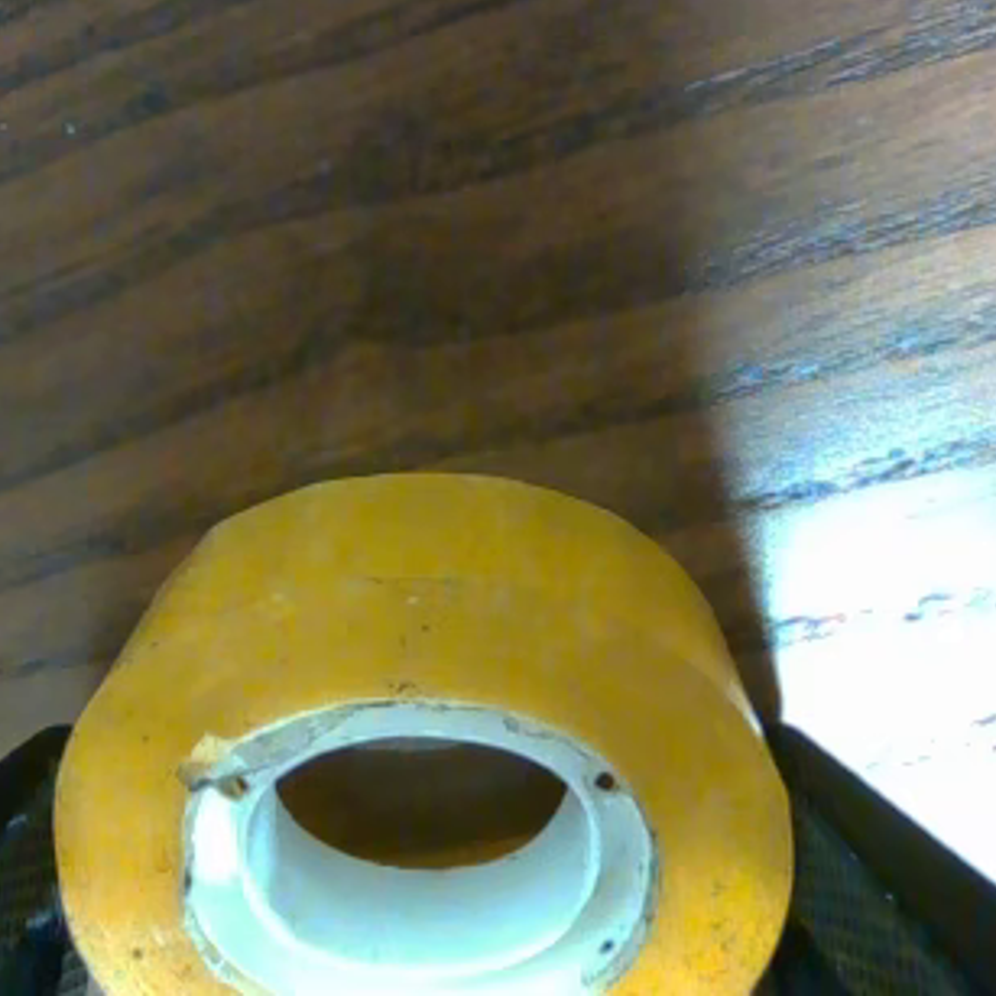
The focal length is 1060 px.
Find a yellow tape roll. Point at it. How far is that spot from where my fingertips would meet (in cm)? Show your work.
Where the fingertips would meet: pixel (397, 788), depth ≈ 9.5 cm
Yellow tape roll: pixel (446, 611), depth ≈ 7.2 cm
Forward = object depth - fingertip depth = 7.2 - 9.5 = -2.3 cm
Right of the fingertips ≈ 0.4 cm
Down from the fingertips ≈ -2.0 cm
Straight-line distance = √(forward² + right² + down²) = √((-2.3)² + 0.4² + (-2.0)²) = 3.1 cm
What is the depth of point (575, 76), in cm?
7.6
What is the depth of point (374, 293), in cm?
8.3
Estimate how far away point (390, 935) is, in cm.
8.7
